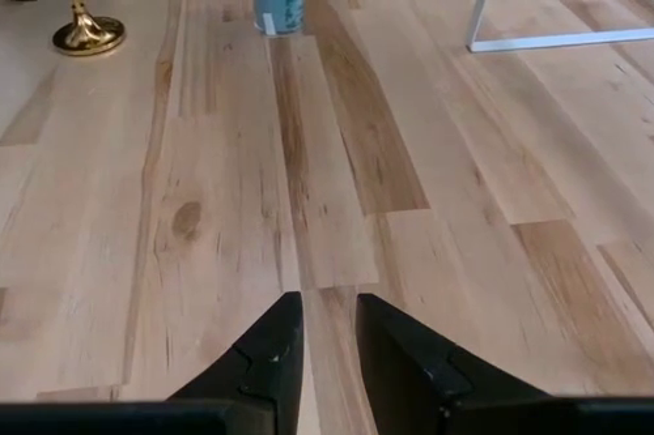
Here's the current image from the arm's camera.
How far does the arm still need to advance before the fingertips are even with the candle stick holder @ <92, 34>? 35.0 centimeters
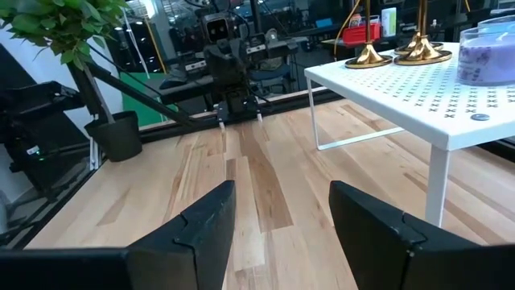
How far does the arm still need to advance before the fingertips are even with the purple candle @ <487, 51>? 13.1 centimeters
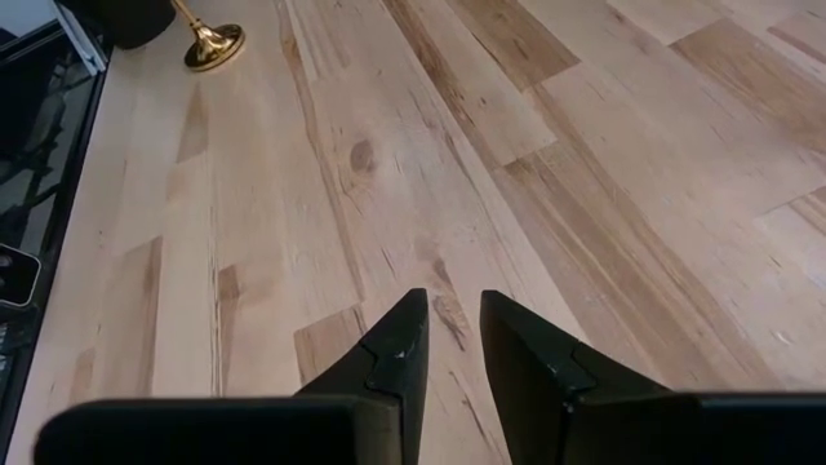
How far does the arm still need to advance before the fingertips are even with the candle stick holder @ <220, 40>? 36.8 centimeters
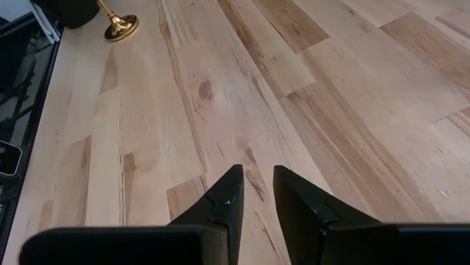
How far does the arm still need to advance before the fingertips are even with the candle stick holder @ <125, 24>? 36.7 centimeters
